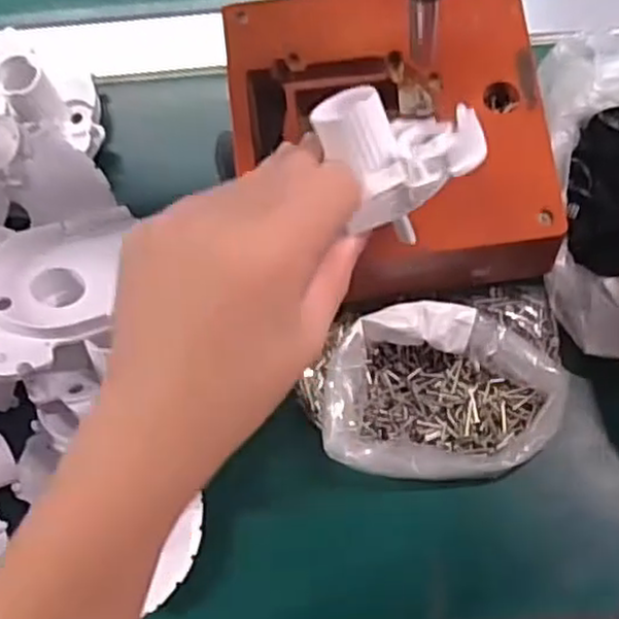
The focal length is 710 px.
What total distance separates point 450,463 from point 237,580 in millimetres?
125

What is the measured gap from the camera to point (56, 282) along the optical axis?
383mm

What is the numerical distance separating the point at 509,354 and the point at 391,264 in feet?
0.248

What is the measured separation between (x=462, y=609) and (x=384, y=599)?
0.041 metres

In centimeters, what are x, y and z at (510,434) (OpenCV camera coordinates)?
(10.6, 6.5, 35.8)

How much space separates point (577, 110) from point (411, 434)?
19.5cm

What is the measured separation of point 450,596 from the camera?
13.35 inches

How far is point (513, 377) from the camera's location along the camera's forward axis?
0.362 metres

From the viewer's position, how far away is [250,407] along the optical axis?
0.262 m

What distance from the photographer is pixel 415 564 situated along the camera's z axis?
1.138 feet

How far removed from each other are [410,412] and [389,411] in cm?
1.1

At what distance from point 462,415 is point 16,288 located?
8.83 inches

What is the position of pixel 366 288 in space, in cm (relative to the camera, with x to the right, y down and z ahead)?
(3.1, -0.9, 38.0)

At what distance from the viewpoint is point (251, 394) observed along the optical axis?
262 mm

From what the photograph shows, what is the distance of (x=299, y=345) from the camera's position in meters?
0.264

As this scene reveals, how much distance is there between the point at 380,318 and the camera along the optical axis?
35.6 cm

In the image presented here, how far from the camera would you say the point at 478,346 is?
1.206 ft

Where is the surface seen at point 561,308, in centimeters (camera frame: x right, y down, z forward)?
(13.4, -0.1, 36.9)
